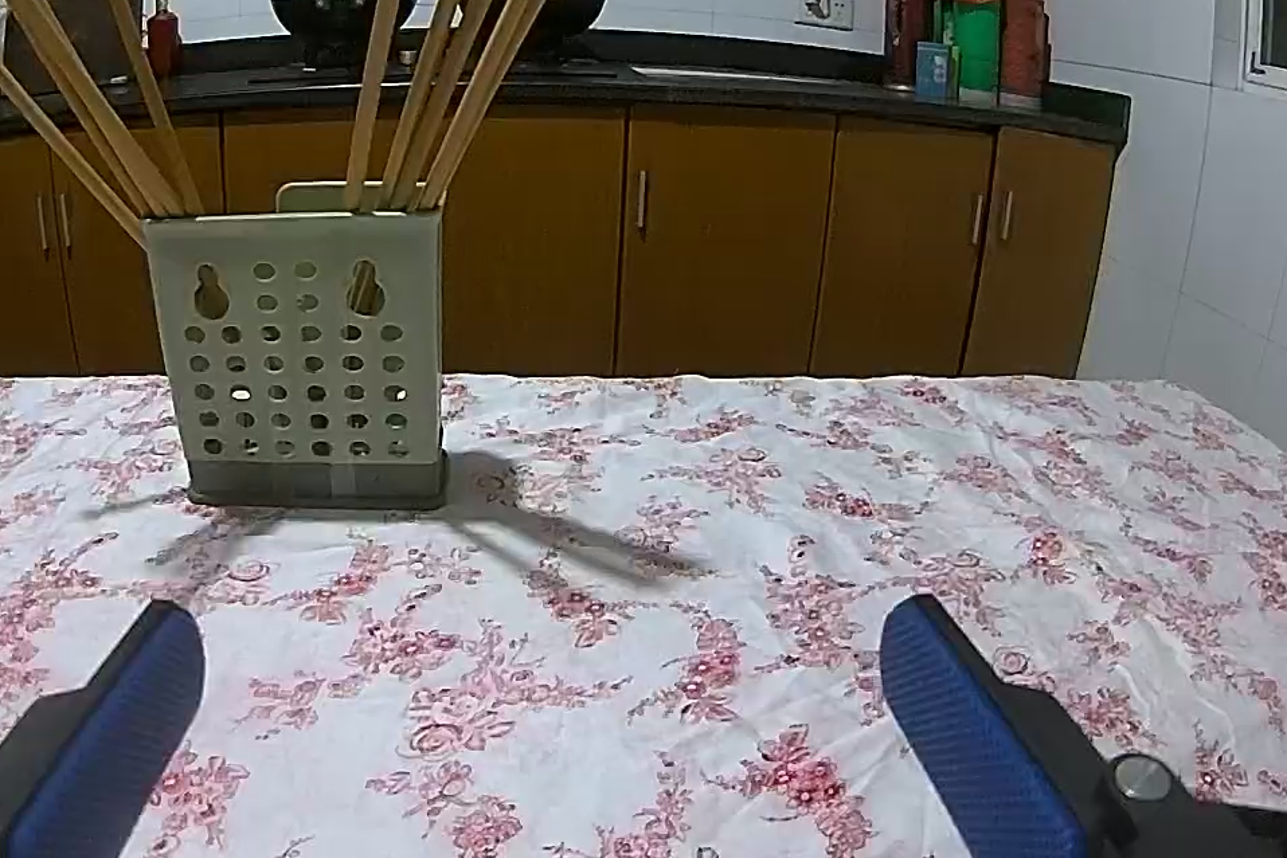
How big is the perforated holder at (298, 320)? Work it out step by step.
Physical size: about 15.4 cm
Edge pixels: (292, 184), (295, 504)
Apparent size = sqrt((295 - 292)^2 + (504 - 184)^2) = 320 px
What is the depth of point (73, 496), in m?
0.371
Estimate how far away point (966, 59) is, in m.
1.741
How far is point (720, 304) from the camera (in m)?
1.595
